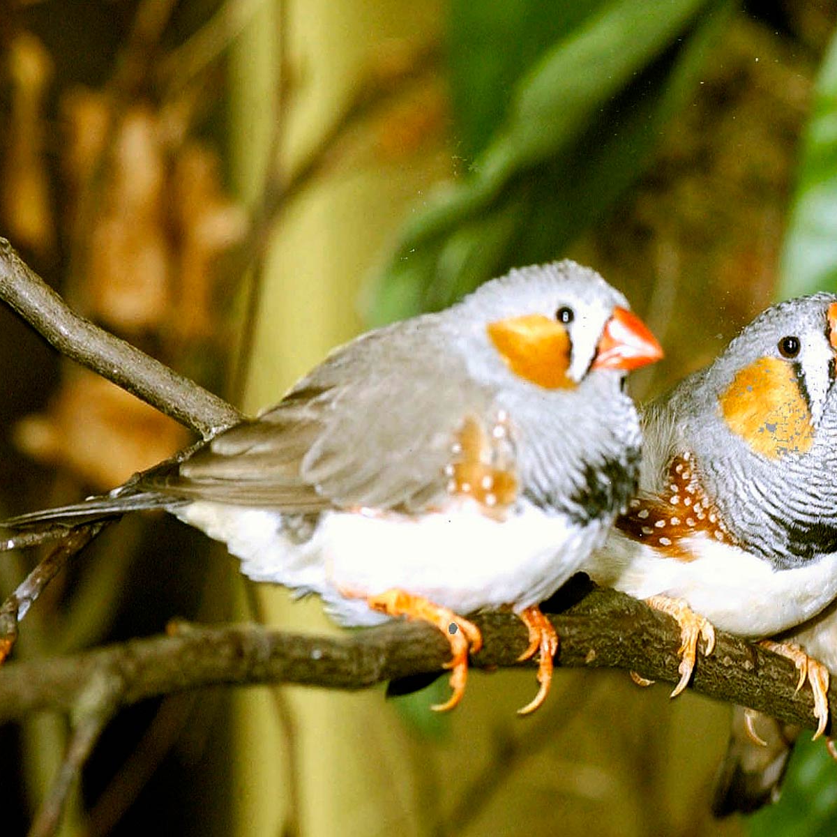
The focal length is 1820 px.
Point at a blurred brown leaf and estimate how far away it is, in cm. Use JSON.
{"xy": [132, 232], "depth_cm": 49.6}
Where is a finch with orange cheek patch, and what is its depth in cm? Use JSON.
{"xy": [432, 462], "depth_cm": 24.1}
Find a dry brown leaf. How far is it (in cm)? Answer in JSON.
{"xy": [26, 148], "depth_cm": 46.9}
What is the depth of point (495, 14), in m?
0.392
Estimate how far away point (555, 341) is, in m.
0.237
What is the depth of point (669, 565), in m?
0.289
